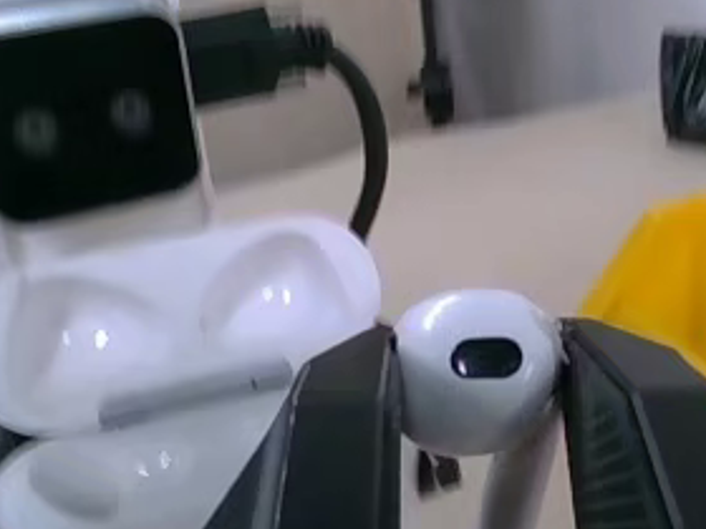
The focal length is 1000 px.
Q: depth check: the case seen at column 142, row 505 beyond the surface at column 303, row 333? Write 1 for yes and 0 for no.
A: 0
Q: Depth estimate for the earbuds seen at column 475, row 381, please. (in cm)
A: 9.6 centimetres
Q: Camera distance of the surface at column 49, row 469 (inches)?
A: 5.2 inches
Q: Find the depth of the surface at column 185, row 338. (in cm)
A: 15.9 centimetres
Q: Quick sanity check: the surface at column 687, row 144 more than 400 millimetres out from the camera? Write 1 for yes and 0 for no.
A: 1
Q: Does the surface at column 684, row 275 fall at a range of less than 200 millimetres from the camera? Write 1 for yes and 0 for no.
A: 0
